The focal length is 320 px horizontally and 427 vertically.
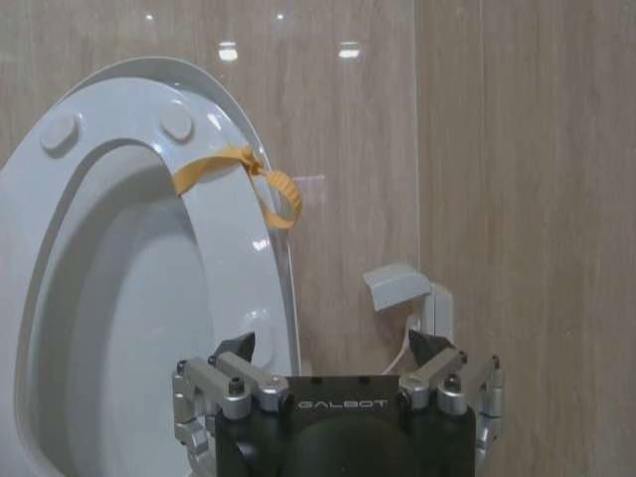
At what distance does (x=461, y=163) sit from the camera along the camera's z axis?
551mm

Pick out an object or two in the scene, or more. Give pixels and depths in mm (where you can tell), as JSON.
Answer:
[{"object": "yellow band", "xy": [228, 157]}, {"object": "toilet lid", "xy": [129, 109], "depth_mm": 367}]

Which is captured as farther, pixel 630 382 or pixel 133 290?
pixel 133 290

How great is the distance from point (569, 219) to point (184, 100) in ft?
1.436

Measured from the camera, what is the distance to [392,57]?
71.2 centimetres

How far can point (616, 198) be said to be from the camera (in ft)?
0.930

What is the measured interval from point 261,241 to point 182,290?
15.1cm

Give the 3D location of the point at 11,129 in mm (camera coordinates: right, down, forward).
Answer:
(-612, -169, 631)

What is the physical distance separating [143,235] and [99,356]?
0.130 m

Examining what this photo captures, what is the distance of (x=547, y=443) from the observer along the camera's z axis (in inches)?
14.89

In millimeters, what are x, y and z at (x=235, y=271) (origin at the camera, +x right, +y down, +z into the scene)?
(-92, 23, 345)

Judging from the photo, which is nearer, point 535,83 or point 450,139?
point 535,83

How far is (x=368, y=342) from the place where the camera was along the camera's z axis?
2.285 feet

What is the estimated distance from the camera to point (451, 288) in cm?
60.2

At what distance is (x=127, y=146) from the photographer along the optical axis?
14.77 inches

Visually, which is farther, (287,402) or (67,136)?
(67,136)

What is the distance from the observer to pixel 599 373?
0.306 meters

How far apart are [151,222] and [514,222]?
1.591 ft
